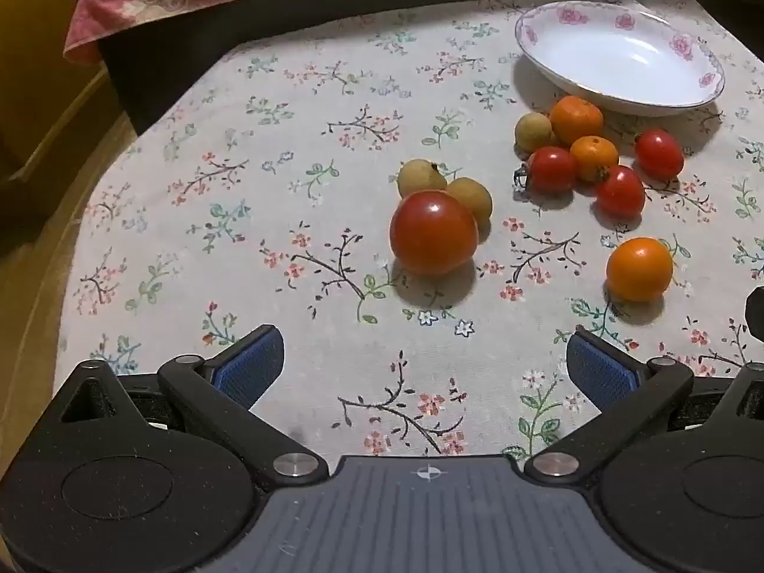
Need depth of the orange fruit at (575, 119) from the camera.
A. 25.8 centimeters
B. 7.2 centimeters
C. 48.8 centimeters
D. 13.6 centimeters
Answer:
A
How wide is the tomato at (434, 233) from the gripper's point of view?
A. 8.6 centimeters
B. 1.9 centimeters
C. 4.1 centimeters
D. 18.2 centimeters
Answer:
C
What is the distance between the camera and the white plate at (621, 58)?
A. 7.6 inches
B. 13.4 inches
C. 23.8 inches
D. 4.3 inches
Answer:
B
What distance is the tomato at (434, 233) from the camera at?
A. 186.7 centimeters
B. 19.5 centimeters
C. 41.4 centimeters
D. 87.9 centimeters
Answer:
B
